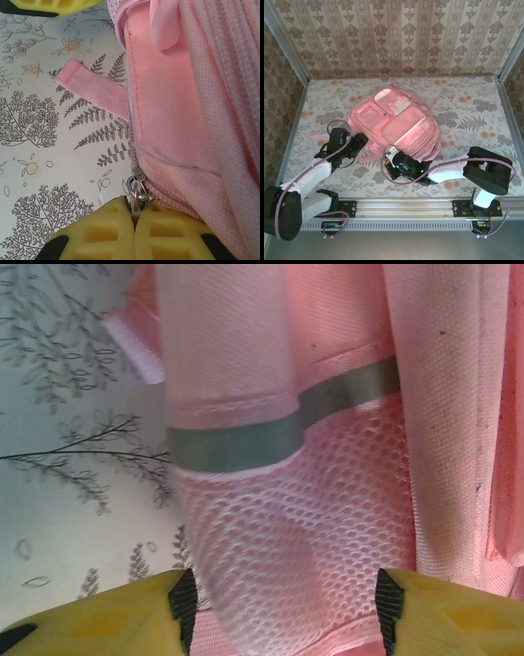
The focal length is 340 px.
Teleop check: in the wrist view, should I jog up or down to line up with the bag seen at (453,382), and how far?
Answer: 5.2 cm up
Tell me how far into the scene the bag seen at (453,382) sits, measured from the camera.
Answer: 8.7 cm
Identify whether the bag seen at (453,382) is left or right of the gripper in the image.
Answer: Right
